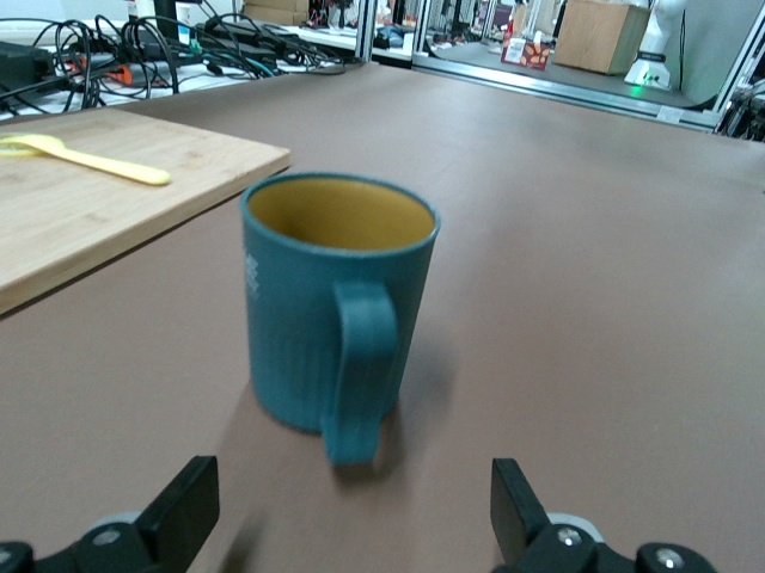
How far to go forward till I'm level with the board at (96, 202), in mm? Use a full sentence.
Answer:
For the fingertips to be even with the board at (96, 202), the arm must advance 178 mm.
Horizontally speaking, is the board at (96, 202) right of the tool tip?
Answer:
no
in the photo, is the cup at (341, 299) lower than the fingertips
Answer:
No.
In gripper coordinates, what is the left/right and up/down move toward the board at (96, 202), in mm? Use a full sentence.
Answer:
The sideways and vertical offset from the gripper's axis to the board at (96, 202) is 200 mm left and 112 mm up.
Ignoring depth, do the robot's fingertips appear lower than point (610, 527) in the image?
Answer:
No.
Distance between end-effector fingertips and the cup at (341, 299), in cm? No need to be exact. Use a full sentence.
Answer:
Distance from the claw tips to the cup at (341, 299) is estimated at 6 cm.
